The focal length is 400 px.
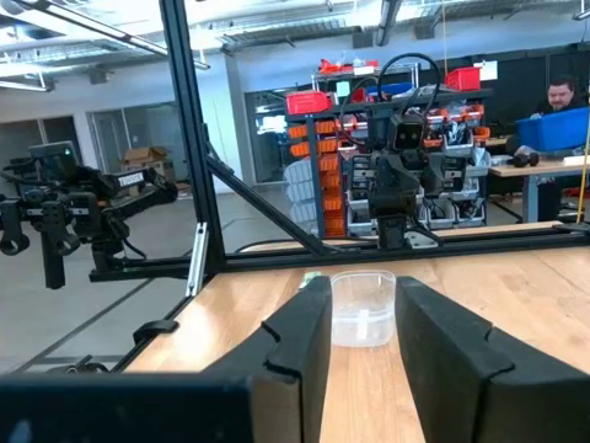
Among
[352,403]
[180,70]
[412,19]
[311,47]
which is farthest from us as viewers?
[311,47]

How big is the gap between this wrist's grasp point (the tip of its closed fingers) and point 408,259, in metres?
0.676

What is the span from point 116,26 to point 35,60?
4.573ft

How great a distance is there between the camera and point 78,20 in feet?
13.889

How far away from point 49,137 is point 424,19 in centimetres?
516.8

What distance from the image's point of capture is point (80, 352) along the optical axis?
2.517 meters

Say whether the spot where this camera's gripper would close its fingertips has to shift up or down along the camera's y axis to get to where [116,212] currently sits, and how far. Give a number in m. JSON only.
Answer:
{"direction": "up", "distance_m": 0.037}

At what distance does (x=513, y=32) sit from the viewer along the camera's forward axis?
4.530 metres

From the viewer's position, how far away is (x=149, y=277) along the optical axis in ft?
2.849

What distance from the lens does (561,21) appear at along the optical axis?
4442mm

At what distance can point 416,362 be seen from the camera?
85 mm

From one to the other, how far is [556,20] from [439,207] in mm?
3853

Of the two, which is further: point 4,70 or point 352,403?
point 4,70

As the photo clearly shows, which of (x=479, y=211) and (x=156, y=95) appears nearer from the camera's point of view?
(x=479, y=211)

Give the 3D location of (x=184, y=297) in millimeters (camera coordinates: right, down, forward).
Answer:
(-193, 134, 718)

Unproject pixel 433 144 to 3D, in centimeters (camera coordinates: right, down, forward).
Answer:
(76.7, -42.5, 214.8)

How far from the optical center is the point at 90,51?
524.2 centimetres

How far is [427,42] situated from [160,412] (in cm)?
554.8

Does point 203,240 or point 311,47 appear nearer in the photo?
point 203,240

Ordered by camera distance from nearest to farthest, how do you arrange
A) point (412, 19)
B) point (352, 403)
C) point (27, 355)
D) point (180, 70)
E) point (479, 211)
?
point (352, 403)
point (180, 70)
point (479, 211)
point (27, 355)
point (412, 19)

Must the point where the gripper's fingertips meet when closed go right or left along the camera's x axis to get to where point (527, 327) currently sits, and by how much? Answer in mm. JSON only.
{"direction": "right", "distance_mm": 264}

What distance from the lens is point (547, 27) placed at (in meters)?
4.470

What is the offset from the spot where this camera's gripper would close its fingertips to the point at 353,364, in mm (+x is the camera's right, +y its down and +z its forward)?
(48, 142, 333)

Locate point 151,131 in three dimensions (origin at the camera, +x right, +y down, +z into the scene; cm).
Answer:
(-192.6, -122.4, 552.7)

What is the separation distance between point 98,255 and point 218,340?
0.443 metres

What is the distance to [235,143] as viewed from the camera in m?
5.491

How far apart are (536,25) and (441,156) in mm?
5205
